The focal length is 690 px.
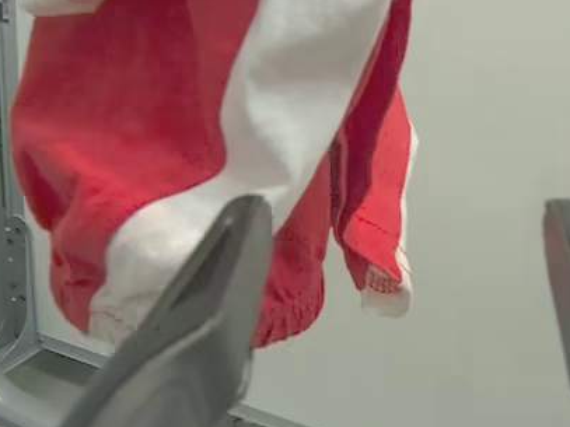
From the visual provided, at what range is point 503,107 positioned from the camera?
0.582 m

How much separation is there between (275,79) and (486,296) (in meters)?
0.559

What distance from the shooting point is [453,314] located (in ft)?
2.210

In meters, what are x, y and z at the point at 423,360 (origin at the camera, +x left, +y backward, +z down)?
(-0.144, -0.706, 0.151)

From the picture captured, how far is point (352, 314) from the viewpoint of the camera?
2.368 feet

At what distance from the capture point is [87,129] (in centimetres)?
17.6

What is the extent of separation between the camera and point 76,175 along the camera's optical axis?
0.550ft

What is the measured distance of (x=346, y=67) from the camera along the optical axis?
0.461 feet

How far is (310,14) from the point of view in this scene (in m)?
0.133

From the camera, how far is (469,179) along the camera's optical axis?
619mm

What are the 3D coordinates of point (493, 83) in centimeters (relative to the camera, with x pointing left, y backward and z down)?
(-18.3, -57.9, -11.4)

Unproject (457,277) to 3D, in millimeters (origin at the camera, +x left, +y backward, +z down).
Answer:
(-168, -659, 63)

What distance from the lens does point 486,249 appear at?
0.636 meters

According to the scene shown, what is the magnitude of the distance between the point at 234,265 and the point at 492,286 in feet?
1.931
